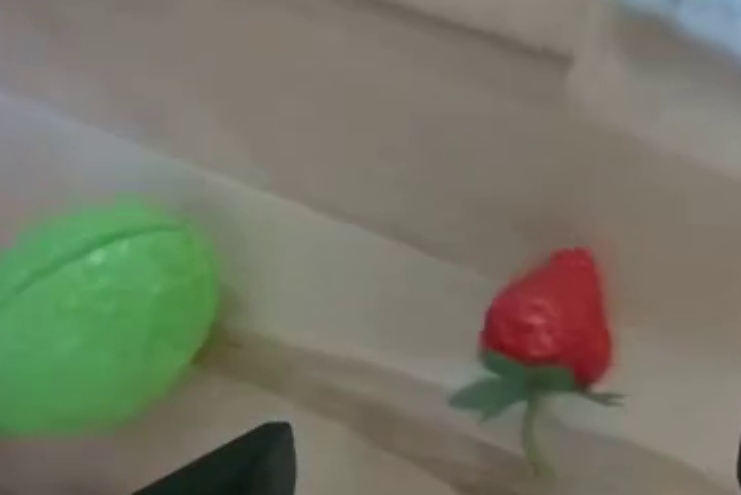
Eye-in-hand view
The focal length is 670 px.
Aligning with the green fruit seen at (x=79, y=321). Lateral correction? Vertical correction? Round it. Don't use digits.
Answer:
Left by ten centimetres; up by one centimetre.
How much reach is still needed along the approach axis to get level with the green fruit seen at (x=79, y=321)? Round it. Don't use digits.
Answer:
Four centimetres.
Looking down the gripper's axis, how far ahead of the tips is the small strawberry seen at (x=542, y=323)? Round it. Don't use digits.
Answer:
Four centimetres.
